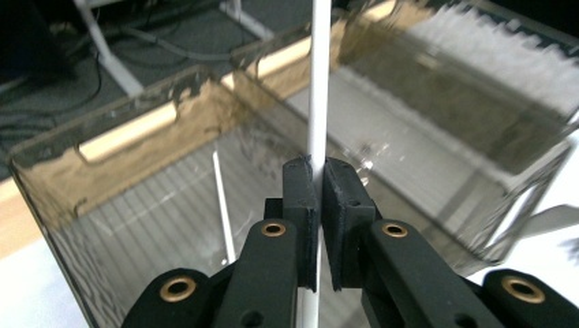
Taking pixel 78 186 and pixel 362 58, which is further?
pixel 362 58

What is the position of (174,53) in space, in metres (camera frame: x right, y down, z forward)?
(-0.578, -0.552, 1.475)

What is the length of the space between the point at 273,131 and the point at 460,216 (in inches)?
7.57

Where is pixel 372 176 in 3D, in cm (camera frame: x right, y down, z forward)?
(5.7, 0.9, 20.6)

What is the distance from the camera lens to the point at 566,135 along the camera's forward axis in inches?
9.84

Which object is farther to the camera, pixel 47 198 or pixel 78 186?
pixel 78 186

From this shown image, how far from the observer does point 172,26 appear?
1611 millimetres

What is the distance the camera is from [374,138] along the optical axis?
32.4 centimetres

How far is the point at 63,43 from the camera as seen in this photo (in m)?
1.419

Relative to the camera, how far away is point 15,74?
1.100 m

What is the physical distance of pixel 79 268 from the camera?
0.172 metres

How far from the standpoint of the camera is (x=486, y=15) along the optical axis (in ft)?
1.234

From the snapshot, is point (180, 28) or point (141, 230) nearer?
point (141, 230)

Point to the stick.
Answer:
(317, 82)

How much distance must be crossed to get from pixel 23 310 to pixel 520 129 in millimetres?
425

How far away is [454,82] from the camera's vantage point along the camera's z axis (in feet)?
0.933

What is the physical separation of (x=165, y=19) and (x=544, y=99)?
70.15 inches
